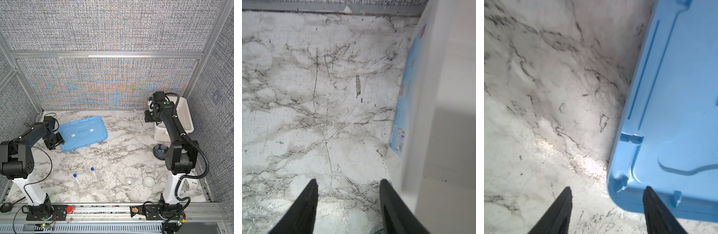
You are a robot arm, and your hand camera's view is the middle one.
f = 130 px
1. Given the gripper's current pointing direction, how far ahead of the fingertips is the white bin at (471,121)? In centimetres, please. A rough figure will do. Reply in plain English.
16 cm or so.
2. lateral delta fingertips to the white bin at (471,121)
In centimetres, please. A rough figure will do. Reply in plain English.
Maybe 25 cm right.
